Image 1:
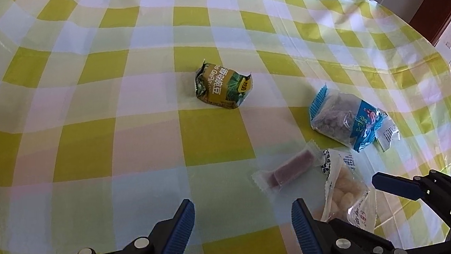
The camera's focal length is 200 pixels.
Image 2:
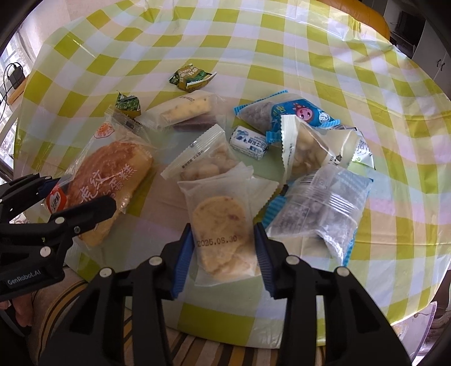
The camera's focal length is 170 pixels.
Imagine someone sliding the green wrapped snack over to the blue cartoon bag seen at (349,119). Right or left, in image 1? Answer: right
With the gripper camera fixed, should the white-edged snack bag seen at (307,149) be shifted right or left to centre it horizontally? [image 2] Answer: left
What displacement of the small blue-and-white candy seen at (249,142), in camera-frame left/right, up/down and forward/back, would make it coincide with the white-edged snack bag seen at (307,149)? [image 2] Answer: right by 4.2 centimeters, down by 1.0 centimeters, back by 2.9 centimeters
